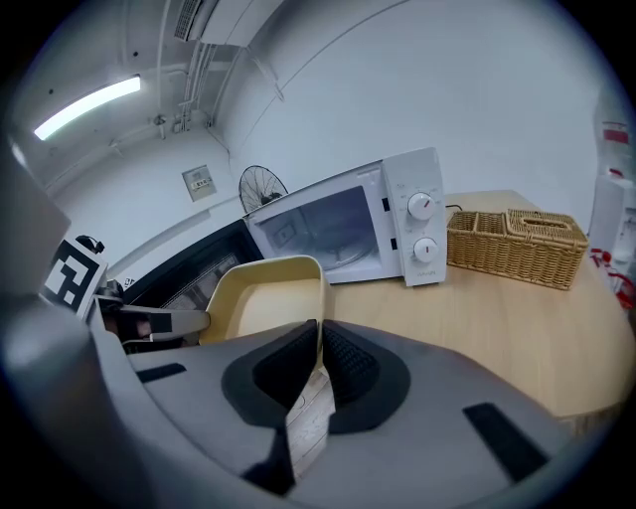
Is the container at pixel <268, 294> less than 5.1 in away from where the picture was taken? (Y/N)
N
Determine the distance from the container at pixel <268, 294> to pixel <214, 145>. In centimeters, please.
375.6 cm
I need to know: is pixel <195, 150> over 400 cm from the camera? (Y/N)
N
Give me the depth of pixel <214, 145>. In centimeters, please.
233.8 cm
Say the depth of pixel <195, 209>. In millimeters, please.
2298 mm
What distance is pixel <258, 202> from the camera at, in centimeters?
146.9 cm
